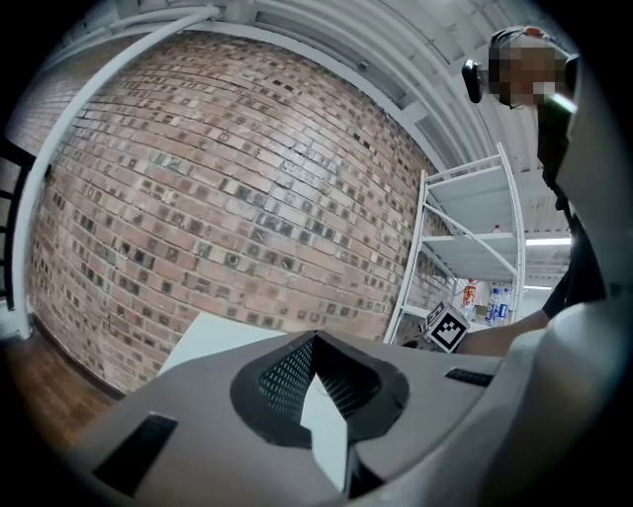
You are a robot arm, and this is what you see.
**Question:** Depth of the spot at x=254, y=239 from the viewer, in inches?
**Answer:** Approx. 20.4 inches

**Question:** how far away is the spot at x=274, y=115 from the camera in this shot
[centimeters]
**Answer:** Approx. 53.7 centimeters

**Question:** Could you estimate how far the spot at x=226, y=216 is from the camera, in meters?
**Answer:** Approx. 0.478 meters

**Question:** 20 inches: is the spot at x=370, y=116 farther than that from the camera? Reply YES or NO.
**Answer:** YES

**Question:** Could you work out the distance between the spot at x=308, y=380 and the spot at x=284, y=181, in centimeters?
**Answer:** Approx. 61.7 centimeters

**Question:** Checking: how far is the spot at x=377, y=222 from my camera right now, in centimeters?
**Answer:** Approx. 75.9 centimeters

